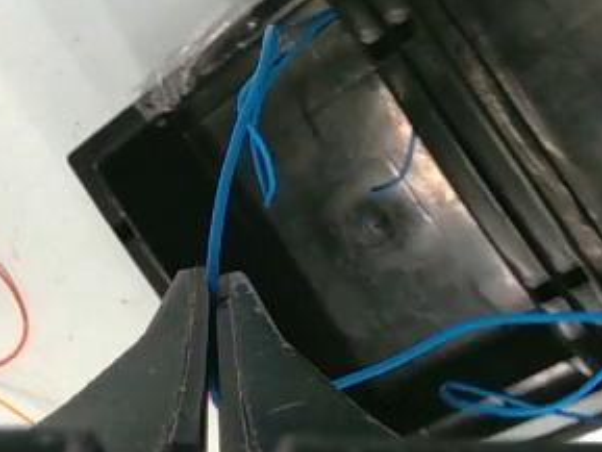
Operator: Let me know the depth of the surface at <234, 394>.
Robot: 91 mm
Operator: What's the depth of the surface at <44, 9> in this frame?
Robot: 359 mm
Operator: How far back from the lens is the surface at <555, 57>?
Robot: 308 mm
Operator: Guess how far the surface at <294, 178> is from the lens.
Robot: 347 mm
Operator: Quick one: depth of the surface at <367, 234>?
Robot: 345 mm
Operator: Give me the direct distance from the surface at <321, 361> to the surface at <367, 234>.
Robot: 61 mm
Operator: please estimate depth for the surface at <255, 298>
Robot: 129 mm
